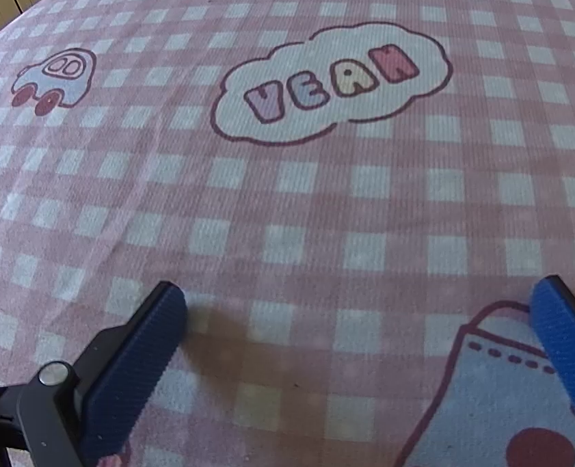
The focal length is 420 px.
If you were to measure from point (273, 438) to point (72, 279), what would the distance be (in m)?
0.083

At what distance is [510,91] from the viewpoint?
139 mm

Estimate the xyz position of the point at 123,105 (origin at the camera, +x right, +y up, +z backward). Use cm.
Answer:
(-7.2, 5.2, -16.6)

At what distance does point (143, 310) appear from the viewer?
0.324ft

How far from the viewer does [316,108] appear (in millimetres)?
149

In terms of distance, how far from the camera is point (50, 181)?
0.153m

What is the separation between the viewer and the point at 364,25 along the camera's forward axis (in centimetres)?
16.8

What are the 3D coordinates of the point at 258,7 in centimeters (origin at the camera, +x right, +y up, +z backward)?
(-1.8, 10.9, -18.5)

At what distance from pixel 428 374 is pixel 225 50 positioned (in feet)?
0.497

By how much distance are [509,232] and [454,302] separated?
0.095 feet

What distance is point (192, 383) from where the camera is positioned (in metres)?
0.110

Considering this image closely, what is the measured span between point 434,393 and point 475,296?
3.0cm

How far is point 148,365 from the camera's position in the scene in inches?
3.69

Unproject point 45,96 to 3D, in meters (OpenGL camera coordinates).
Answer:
(-0.126, 0.062, -0.181)

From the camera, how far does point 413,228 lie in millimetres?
121

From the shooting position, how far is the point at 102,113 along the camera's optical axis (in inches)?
6.54

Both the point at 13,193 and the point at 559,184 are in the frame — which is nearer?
the point at 559,184

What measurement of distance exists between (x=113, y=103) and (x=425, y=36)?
0.140m

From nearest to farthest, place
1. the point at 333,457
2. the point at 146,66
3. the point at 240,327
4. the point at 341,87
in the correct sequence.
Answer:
the point at 333,457, the point at 240,327, the point at 341,87, the point at 146,66

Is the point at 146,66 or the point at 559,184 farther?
the point at 146,66

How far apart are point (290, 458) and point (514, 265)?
0.082 m

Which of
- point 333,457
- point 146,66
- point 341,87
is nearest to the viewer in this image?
point 333,457
